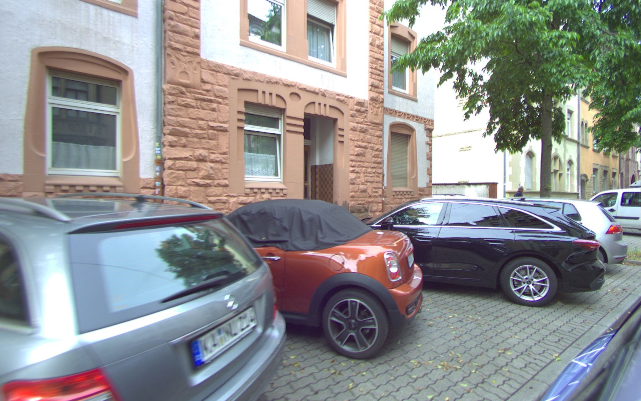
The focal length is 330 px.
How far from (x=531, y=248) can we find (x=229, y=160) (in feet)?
20.3

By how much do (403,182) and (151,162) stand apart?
8699mm

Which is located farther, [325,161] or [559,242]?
[325,161]

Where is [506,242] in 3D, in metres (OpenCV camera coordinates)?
(2.64, 0.61, 4.60)

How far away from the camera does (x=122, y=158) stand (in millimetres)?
6757

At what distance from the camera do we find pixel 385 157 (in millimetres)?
11520

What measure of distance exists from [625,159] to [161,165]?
4446 centimetres

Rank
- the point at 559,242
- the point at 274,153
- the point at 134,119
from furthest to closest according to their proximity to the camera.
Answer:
the point at 274,153 > the point at 134,119 > the point at 559,242

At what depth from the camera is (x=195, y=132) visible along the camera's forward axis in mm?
7328

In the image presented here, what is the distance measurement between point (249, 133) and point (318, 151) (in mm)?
2847

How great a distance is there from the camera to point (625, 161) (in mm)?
33986

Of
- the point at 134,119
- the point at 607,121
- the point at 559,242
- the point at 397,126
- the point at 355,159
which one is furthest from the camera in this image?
the point at 607,121

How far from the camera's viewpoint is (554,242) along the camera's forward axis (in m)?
4.48

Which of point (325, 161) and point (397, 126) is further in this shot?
point (397, 126)

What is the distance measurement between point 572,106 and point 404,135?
19.0 meters

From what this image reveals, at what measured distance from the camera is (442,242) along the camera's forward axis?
4.92 m

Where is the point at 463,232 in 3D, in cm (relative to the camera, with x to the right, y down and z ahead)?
(219, 51, 493)

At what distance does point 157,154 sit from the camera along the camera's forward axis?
6914mm

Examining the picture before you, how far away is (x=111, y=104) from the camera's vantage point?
23.0ft

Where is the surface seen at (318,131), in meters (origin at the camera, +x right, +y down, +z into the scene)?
(0.09, -2.05, 10.85)

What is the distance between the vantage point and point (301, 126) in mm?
10786

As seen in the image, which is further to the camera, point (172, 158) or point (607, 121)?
point (607, 121)

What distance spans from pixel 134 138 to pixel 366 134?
6.58 metres
